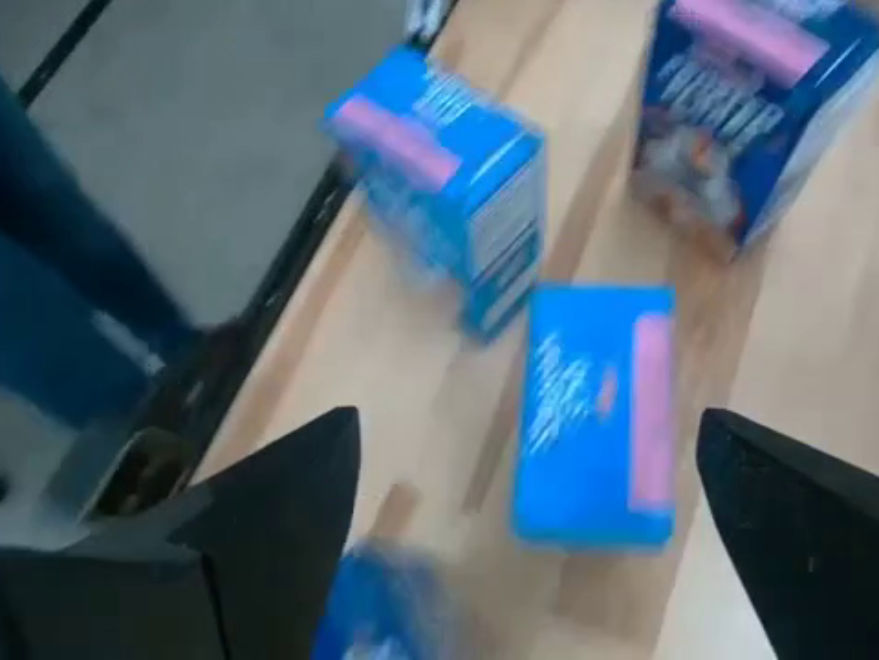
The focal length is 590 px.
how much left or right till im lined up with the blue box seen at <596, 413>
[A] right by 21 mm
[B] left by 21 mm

A

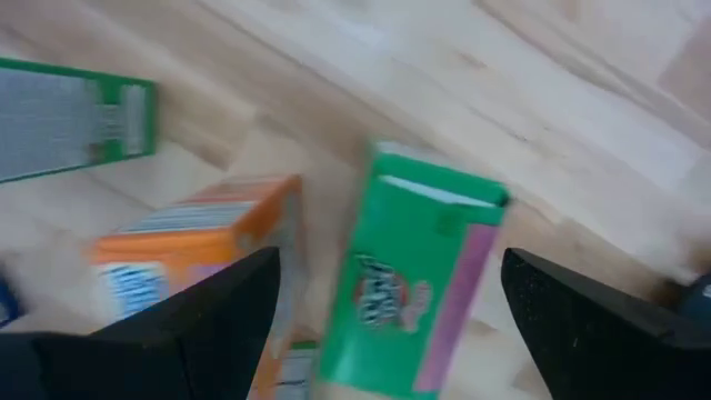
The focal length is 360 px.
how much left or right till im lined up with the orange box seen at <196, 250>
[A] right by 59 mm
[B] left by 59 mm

B

